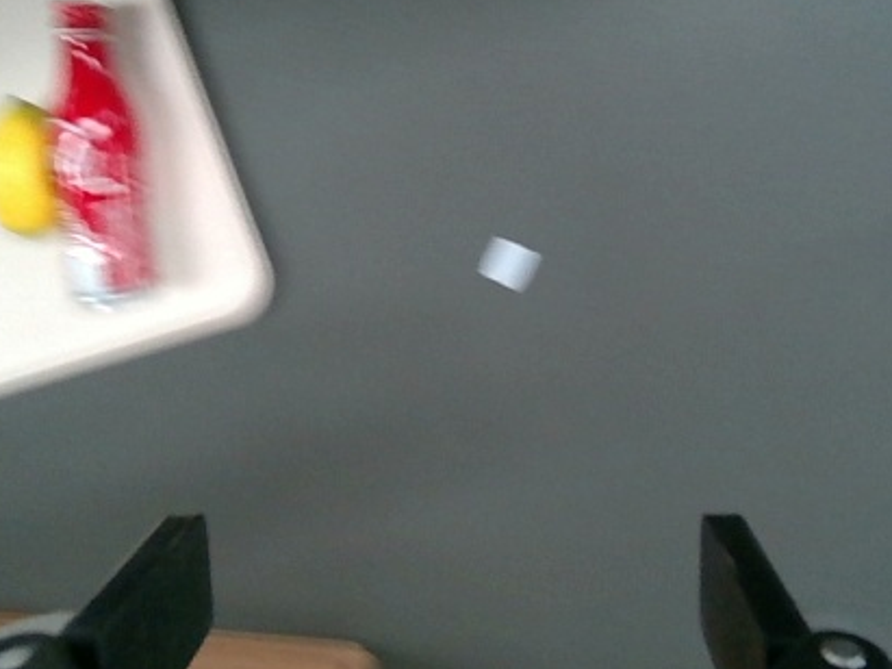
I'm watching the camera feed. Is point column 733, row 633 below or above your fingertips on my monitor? below
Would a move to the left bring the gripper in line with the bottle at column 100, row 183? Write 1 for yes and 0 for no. 1
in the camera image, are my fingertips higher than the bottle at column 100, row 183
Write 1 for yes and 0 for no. 0
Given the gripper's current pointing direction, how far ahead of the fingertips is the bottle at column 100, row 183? ~36.8cm
